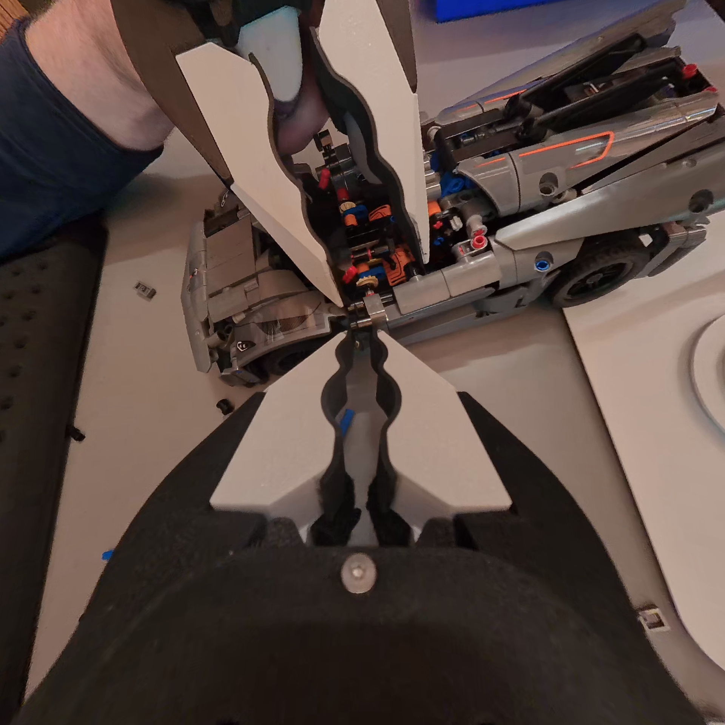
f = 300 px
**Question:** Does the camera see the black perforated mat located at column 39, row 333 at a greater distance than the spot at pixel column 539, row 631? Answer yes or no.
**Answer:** yes

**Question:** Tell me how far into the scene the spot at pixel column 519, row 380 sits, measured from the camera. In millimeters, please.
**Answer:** Close to 172 millimeters.

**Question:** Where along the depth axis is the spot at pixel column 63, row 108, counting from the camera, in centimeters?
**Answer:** Roughly 18.4 centimeters from the viewpoint.

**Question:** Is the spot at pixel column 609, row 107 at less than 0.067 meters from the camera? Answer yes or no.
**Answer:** no

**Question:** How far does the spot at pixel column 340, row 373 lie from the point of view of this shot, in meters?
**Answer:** 0.104 meters or so.

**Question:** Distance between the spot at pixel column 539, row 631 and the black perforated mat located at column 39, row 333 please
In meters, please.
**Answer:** Around 0.308 meters.

